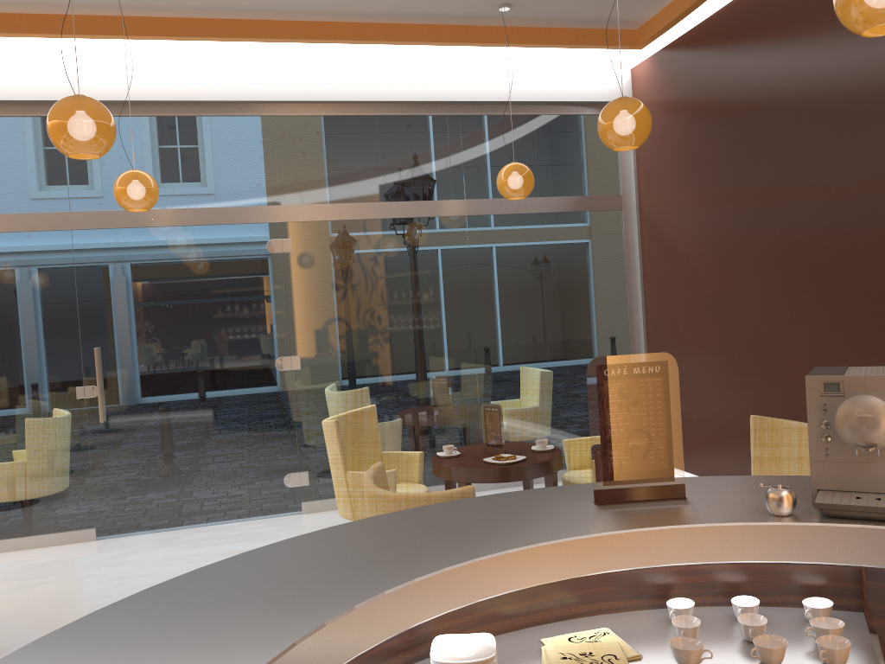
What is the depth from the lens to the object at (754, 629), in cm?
186.9
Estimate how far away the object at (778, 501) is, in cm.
194.3
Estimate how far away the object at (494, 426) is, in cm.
518.6
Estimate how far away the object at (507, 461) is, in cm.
490.6
